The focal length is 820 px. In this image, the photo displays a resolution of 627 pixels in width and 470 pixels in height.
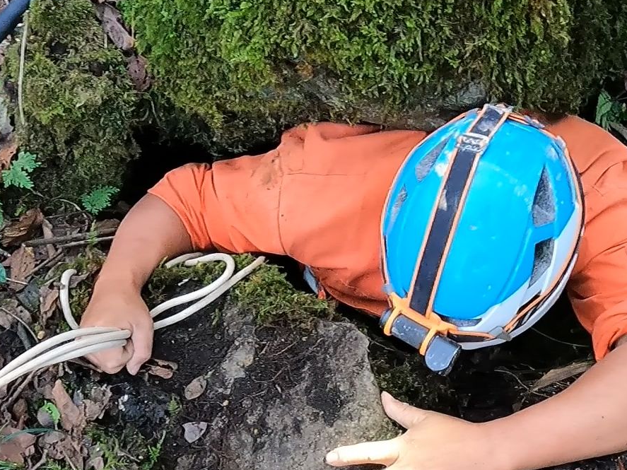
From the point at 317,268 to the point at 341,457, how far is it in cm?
64

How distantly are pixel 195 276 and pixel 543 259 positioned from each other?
0.97 m

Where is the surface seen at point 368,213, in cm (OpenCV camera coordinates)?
(16, -6, 236)

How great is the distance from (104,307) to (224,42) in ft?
2.63

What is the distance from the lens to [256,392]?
216 cm

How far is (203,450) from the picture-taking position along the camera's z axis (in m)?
2.10

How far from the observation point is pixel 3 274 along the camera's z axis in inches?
87.1

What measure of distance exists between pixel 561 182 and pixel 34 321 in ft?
4.82

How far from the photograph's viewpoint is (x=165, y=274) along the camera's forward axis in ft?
7.72

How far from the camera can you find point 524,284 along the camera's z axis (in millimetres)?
2016

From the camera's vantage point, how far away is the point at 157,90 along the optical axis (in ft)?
8.30

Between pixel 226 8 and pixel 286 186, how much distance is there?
0.53 m

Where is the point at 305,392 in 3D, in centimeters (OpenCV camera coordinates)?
(-2, 42, 216)

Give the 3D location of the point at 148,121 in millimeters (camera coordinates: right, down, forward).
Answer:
(-533, -364, 2628)

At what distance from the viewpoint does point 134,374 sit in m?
2.17

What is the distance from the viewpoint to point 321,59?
2240mm

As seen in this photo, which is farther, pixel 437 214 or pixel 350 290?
pixel 350 290

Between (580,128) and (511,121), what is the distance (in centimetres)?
44

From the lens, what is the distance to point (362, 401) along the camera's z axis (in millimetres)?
2154

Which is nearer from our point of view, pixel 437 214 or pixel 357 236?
pixel 437 214
